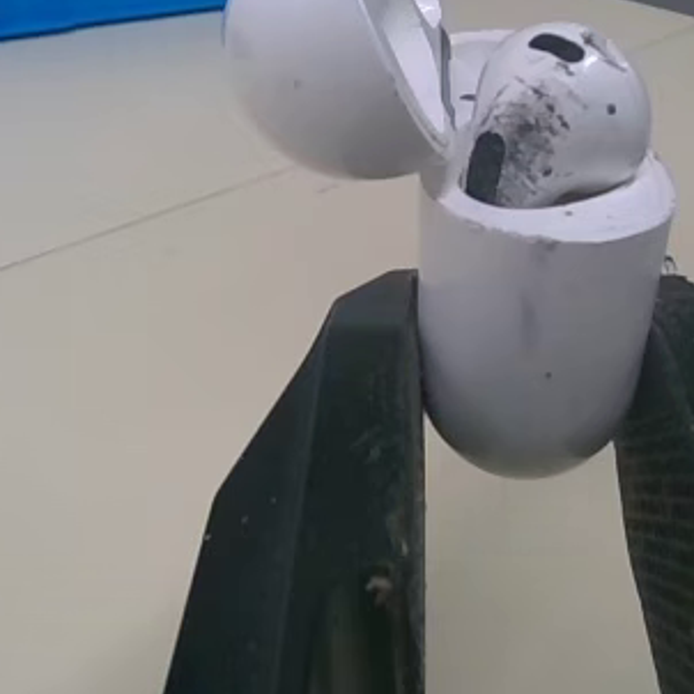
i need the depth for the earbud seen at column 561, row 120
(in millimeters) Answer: 67
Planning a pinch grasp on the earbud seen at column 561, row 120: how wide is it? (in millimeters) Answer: 14
